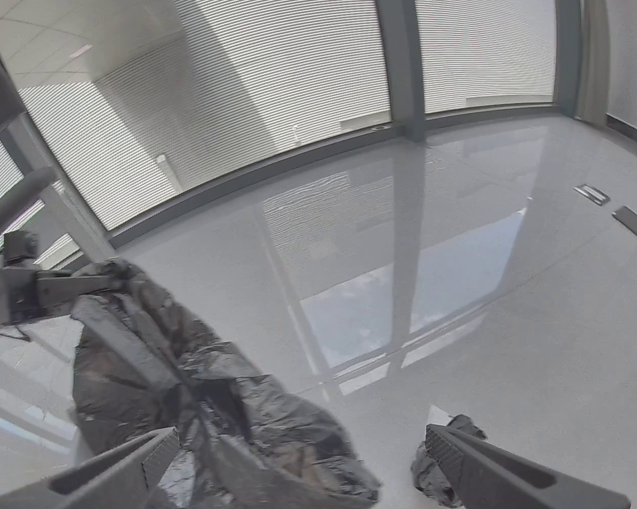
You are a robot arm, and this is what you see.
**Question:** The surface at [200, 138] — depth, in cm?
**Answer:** Roughly 94.9 cm.

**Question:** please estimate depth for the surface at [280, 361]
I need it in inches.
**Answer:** I'd estimate 18.0 in.

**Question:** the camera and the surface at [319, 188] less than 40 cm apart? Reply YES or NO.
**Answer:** NO

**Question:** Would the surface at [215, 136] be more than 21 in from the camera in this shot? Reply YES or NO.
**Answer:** YES

